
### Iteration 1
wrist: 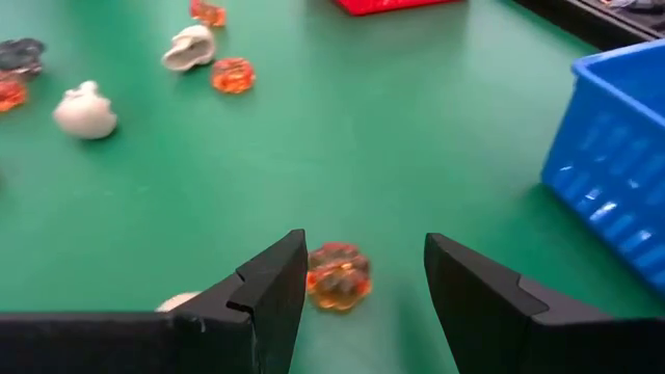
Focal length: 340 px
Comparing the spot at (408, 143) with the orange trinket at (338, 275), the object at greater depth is the spot at (408, 143).

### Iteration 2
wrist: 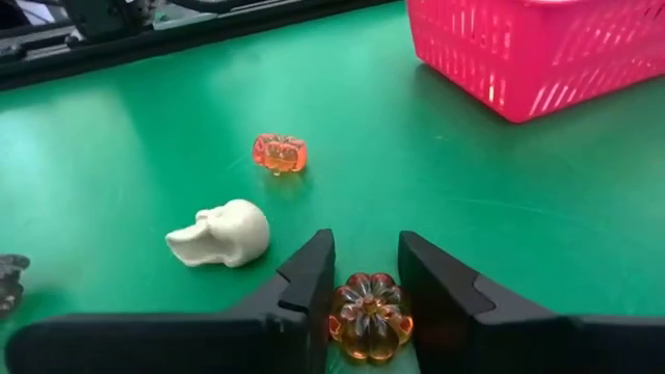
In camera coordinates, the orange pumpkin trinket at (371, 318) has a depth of 8.6 centimetres.

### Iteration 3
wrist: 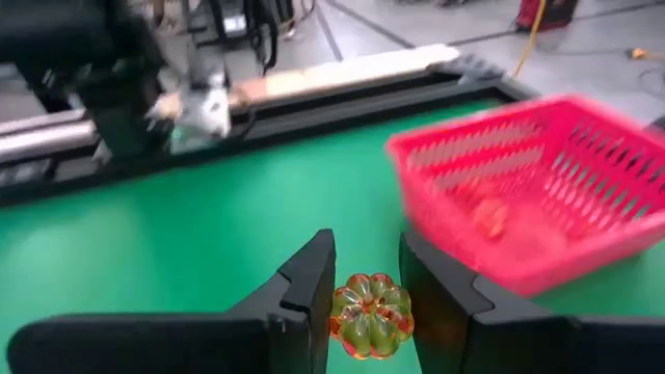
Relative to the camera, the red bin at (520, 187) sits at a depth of 26.0 centimetres.
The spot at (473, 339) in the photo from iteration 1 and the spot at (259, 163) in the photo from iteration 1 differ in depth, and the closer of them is the spot at (473, 339) in the photo from iteration 1.
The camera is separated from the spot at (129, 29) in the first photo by 23.4 centimetres.
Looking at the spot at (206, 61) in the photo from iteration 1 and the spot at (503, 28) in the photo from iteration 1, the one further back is the spot at (503, 28) in the photo from iteration 1.
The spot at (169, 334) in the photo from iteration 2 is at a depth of 3.4 centimetres.
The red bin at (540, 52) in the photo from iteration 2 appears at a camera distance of 13.4 centimetres.
